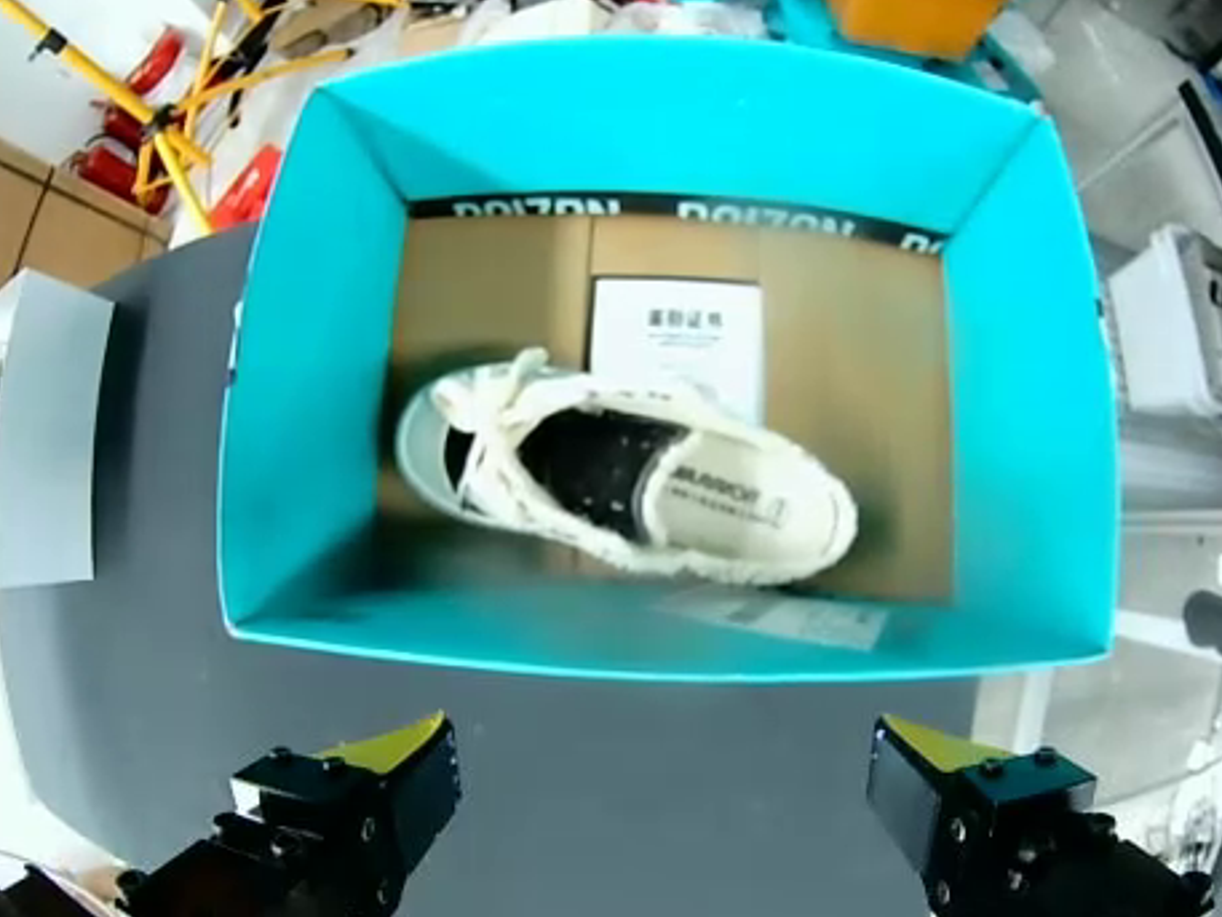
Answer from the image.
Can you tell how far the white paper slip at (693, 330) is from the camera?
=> approx. 13.5 in
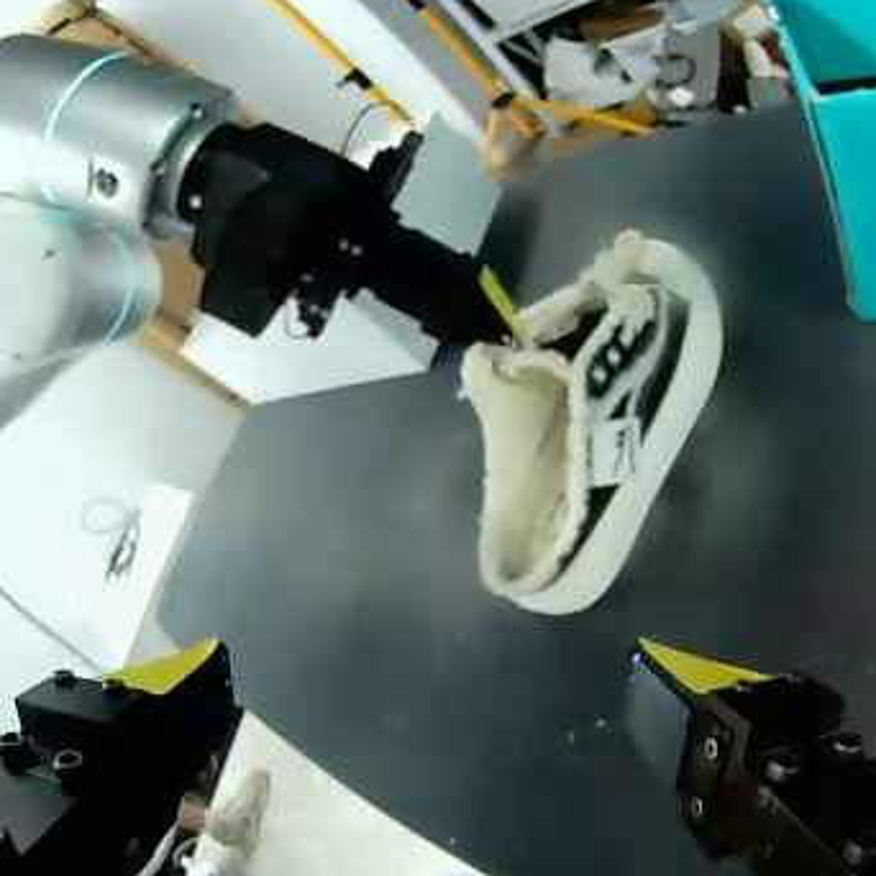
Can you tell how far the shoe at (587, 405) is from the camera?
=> approx. 10.5 in
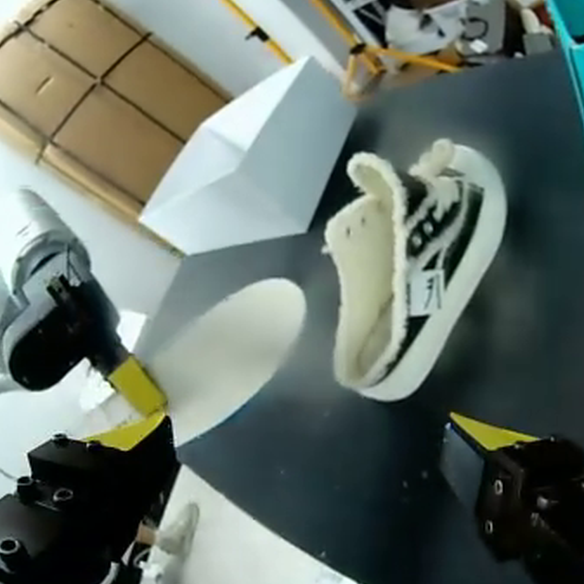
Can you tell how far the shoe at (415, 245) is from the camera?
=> approx. 10.2 in
